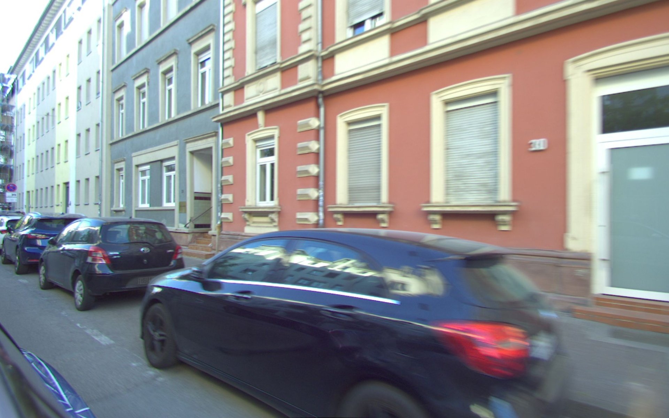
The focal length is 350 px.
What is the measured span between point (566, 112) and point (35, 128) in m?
37.4

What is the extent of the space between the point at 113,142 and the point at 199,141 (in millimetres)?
8389

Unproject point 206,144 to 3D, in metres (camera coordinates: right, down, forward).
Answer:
(-3.97, -1.99, 11.27)

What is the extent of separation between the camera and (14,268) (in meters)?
8.71

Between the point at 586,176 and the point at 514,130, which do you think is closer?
the point at 586,176

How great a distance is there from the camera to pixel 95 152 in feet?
60.5

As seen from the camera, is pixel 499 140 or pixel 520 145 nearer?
pixel 520 145

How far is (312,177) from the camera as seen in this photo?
8045 millimetres

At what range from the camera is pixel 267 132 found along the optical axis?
908 cm

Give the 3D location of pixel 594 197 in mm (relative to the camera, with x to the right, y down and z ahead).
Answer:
(3689, -140, 4830)

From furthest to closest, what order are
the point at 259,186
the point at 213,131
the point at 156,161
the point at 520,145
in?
the point at 156,161
the point at 213,131
the point at 259,186
the point at 520,145

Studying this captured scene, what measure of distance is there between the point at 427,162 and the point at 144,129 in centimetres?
1273

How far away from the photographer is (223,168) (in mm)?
10402

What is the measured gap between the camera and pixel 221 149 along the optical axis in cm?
1067

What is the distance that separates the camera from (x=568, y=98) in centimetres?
496

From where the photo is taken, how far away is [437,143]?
6.25m

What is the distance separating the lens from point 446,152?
6.31 meters

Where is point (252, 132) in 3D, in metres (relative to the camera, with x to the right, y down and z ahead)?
(-2.12, -2.01, 9.51)

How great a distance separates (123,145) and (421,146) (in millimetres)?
15007

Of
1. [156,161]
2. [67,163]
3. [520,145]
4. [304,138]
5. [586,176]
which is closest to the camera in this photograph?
[586,176]

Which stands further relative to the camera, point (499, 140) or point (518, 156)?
point (499, 140)

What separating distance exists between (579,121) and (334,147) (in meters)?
4.51

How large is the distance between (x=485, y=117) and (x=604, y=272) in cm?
283
